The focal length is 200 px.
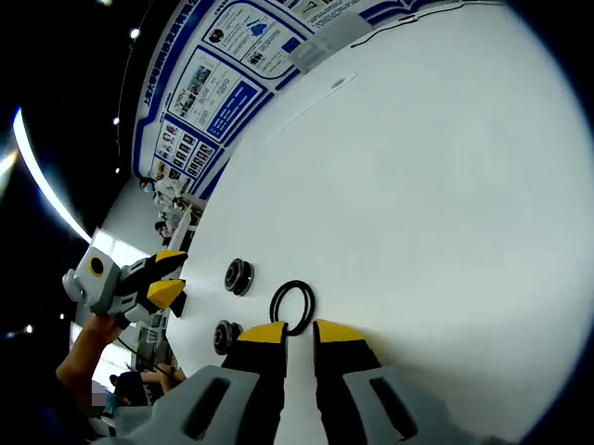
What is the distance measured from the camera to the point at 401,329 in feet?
0.274

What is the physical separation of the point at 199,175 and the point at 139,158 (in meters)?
1.431

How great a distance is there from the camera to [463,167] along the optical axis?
0.089 metres

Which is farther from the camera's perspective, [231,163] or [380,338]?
[231,163]

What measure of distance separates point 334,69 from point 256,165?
39.3 cm

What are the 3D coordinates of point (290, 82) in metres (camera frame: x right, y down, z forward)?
(-0.115, -1.588, 1.675)

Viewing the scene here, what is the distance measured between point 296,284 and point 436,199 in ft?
0.391

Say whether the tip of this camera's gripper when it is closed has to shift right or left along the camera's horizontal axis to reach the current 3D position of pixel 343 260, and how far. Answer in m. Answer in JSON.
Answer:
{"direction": "right", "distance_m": 0.027}

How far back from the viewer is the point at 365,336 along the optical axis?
96 millimetres

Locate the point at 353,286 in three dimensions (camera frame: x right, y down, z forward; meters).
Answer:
(0.034, 0.036, 0.120)

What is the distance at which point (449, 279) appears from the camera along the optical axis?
76 mm

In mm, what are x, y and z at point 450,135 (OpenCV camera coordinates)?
(113, -71, 103)

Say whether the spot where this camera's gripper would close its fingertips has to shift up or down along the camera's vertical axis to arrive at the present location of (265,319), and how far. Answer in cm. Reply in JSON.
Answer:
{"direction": "down", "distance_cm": 2.2}

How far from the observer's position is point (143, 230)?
3.039 metres

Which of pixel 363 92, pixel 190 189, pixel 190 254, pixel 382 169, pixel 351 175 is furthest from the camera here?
pixel 190 189

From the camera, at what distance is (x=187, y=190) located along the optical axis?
3.465m

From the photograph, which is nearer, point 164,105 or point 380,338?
point 380,338

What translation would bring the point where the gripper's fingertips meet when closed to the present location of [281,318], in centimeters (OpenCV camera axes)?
(-2.0, 1.3, 2.7)

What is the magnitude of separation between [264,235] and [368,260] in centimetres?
15.2

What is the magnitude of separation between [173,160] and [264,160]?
11.009 feet

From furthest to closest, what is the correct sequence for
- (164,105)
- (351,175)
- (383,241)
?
(164,105) > (351,175) > (383,241)

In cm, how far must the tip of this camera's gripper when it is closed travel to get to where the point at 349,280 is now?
4.0

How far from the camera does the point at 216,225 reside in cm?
46.6

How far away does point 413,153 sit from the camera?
0.126 meters

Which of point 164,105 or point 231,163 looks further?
point 164,105

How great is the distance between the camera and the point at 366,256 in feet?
0.404

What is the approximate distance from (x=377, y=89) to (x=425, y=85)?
0.083m
